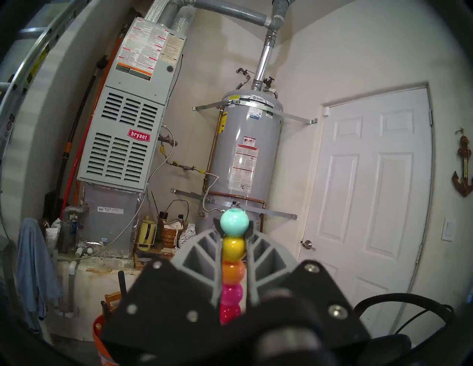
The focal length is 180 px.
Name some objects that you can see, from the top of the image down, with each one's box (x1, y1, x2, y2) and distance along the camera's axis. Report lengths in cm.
white door: [299, 89, 432, 337], 105.4 cm
gray water heater: [196, 90, 283, 233], 147.7 cm
brown wicker basket: [161, 223, 187, 248], 133.1 cm

